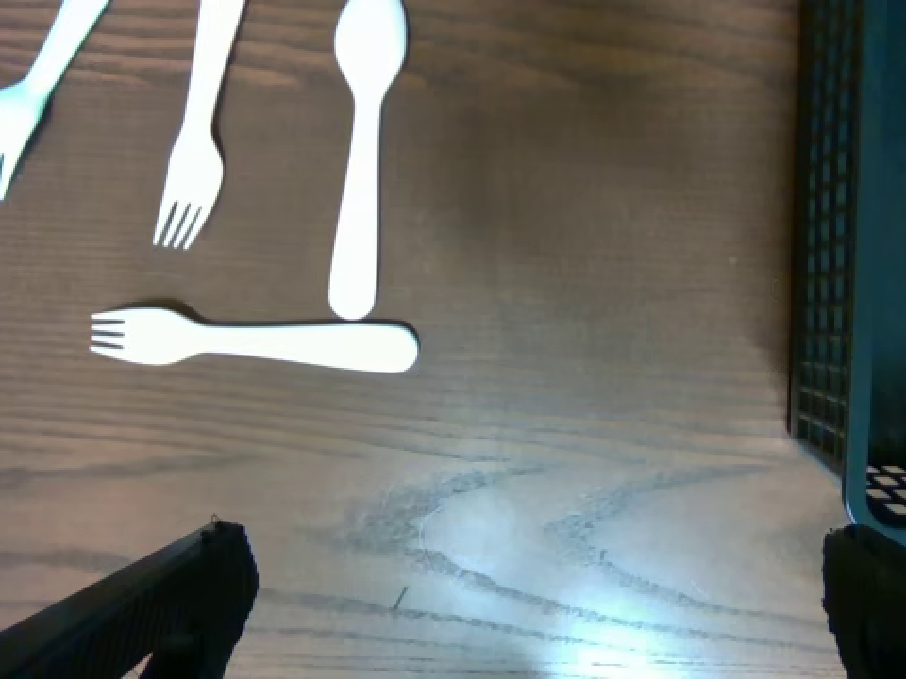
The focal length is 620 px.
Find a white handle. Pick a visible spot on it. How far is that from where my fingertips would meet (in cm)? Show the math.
Where the fingertips would meet: pixel (521, 557), depth ≈ 9.5 cm
White handle: pixel (370, 347), depth ≈ 29.5 cm
Forward = object depth − fingertip depth = 29.5 − 9.5 = 20.0 cm
Right of the fingertips ≈ -7.5 cm
Down from the fingertips ≈ -3.0 cm
Distance = √(forward² + right² + down²) = √(20.0² + (-7.5)² + (-3.0)²) = 21.6 cm
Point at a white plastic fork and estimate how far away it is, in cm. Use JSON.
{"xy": [195, 161], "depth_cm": 29.3}
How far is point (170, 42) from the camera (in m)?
0.29
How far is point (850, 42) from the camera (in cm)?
23.2
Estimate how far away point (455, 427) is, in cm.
29.7
